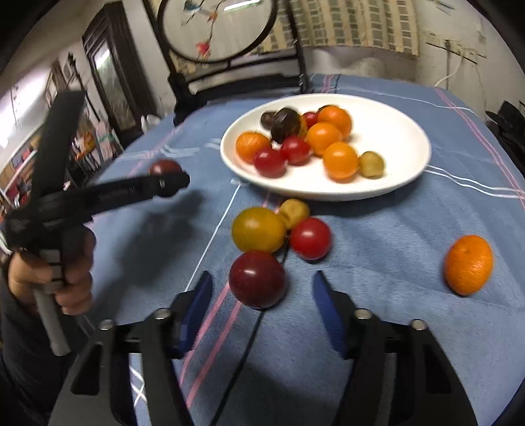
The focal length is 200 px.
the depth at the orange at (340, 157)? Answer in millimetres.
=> 165 mm or so.
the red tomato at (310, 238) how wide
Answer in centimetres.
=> The red tomato at (310, 238): about 2.9 cm.
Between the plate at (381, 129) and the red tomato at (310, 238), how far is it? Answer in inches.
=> approx 8.5 in
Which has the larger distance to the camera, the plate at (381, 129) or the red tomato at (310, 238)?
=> The plate, it's more distant.
